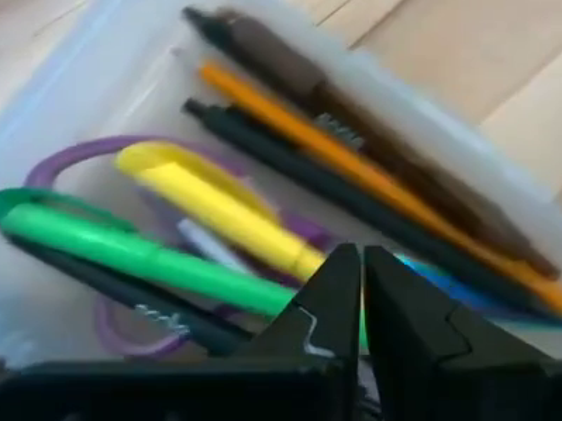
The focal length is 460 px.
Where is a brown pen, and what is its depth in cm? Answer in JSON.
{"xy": [240, 37], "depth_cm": 16.4}
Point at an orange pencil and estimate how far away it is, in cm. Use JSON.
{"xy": [372, 179], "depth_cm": 15.8}
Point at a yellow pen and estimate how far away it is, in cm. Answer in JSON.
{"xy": [147, 159], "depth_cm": 13.9}
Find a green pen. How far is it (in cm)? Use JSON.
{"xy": [30, 213], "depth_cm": 14.0}
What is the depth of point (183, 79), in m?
0.169
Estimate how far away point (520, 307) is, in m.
0.154
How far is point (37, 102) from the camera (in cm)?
15.0
